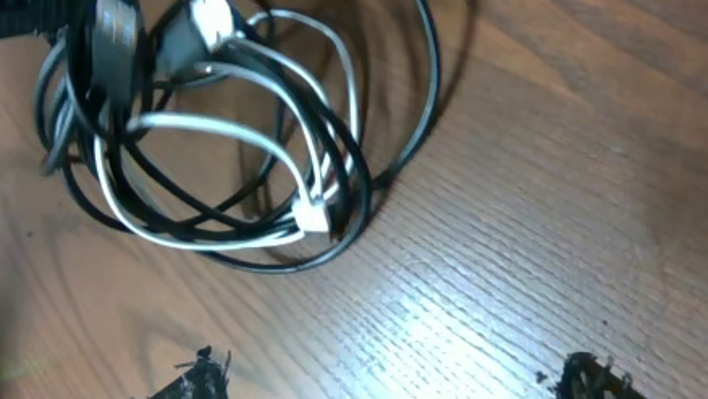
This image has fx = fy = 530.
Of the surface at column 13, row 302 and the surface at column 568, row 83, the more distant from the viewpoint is the surface at column 13, row 302.
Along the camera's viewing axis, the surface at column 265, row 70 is 7.6 inches out.
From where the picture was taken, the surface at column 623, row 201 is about 6.8 inches away.
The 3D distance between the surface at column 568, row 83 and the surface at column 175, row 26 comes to 5.5 inches.
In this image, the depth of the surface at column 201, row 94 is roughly 11.3 inches.
